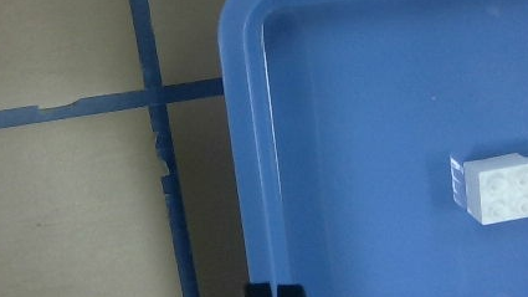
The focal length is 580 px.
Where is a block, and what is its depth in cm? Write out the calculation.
Location: (500, 183)
Opposite edges: (498, 157), (504, 220)
Size in the image = √((504 - 498)² + (220 - 157)²) = 63 px
True size ≈ 3.5 cm
Distance from the camera = focal length · true size / size in the image = 580 · 3.5 / 63 = 32.2 cm
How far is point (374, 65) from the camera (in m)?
0.32
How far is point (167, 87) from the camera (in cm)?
31.8
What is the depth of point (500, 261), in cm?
34.9
